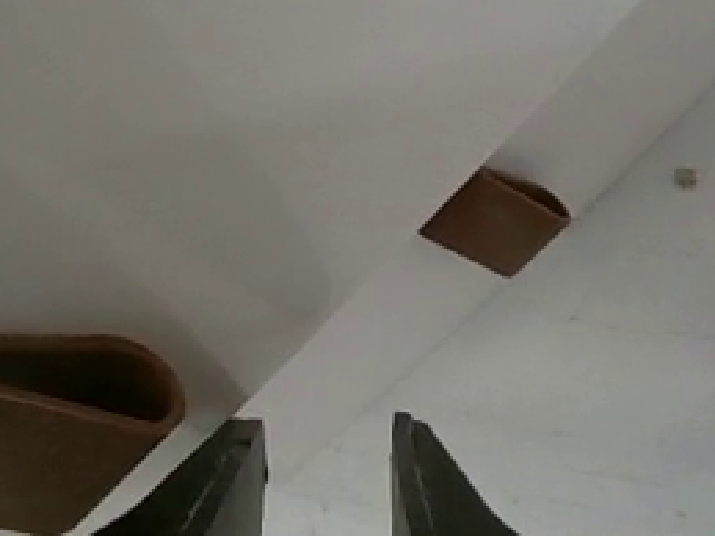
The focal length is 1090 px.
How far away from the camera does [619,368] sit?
270 mm

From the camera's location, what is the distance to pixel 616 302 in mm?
271

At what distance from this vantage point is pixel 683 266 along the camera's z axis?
26.2 cm

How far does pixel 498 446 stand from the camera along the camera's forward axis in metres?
0.288

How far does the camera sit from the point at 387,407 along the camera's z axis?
310 millimetres

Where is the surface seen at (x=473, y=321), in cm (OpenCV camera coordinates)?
(3.2, 1.5, 29.5)

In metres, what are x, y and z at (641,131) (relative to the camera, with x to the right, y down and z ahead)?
(0.068, -0.033, 0.261)

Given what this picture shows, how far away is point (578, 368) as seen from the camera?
0.276 m

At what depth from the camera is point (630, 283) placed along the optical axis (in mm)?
270

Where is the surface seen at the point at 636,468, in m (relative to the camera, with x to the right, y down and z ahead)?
(0.069, 0.050, 0.265)

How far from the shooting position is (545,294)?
0.283 meters

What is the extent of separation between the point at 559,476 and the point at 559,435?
1.1 centimetres

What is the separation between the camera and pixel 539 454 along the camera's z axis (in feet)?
0.921
